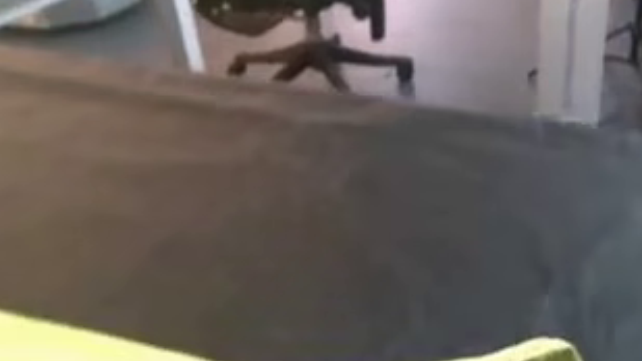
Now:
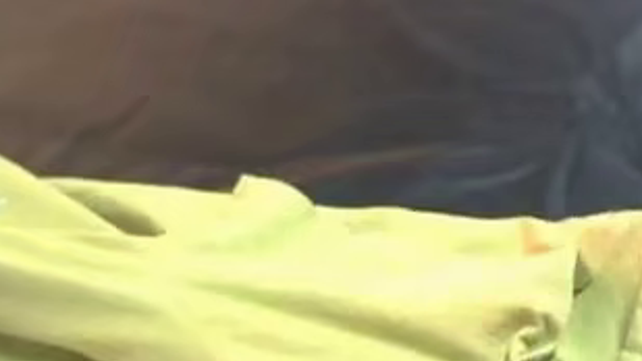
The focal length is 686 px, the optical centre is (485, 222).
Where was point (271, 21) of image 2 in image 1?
[227, 227]
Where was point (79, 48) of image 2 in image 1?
[24, 255]
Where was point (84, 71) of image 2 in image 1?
[24, 283]
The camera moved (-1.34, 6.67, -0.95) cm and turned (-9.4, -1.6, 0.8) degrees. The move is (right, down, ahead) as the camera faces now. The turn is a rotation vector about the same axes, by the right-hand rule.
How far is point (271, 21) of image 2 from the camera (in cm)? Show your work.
Match in image 1: (227, 227)
Lens distortion: small
With the camera's turn undone = (227, 227) rotated by (9.4, 1.6, -0.8) degrees = (245, 118)
Disparity in y = 118 - 21 = 97 px
Pixels from centre = 118 - 222 = -104 px
Depth = (focal length · move down - pixels from centre · move ahead) / disparity = (686 · 6.67 - (-104) · (-0.95)) / 97 = (4575.62 - 98.8) / 97 = 4476.82 / 97 = 46.2 cm
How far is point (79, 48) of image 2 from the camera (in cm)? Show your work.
Match in image 1: (24, 255)
Lens distortion: small
With the camera's turn undone = (24, 255) rotated by (9.4, 1.6, -0.8) degrees = (49, 149)
Disparity in y = 149 - 48 = 101 px
Pixels from centre = 149 - 222 = -73 px
Depth = (focal length · move down - pixels from centre · move ahead) / disparity = (686 · 6.67 - (-73) · (-0.95)) / 101 = (4575.62 - 69.35) / 101 = 4506.27 / 101 = 44.6 cm
